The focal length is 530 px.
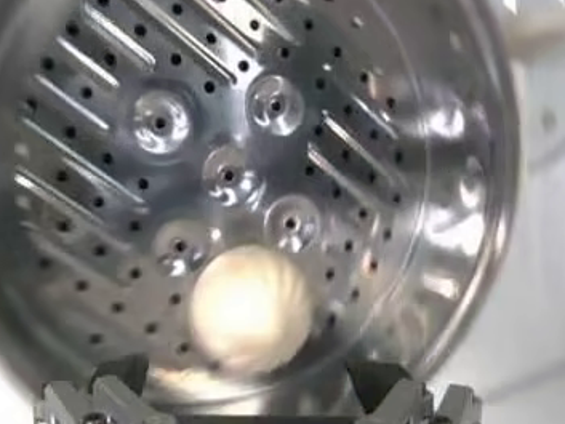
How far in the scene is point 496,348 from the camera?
0.636 metres

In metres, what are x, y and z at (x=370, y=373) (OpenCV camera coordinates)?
(0.032, 0.060, 0.195)

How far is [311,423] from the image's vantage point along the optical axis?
158mm

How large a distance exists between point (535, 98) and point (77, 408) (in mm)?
616

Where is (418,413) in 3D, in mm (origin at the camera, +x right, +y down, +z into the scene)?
(42, 63, 165)

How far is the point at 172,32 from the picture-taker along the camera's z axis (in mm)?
302

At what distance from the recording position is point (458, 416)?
0.156 meters

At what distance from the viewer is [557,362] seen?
0.592 m

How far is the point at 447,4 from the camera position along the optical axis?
0.317 m

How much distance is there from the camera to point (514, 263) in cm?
63.8

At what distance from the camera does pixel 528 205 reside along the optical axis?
638 mm

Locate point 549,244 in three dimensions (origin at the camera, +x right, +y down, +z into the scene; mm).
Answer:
(314, 39, 655)

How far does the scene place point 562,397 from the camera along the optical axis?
53.3cm

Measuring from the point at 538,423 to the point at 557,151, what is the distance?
0.312m

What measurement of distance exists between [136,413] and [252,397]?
0.556ft
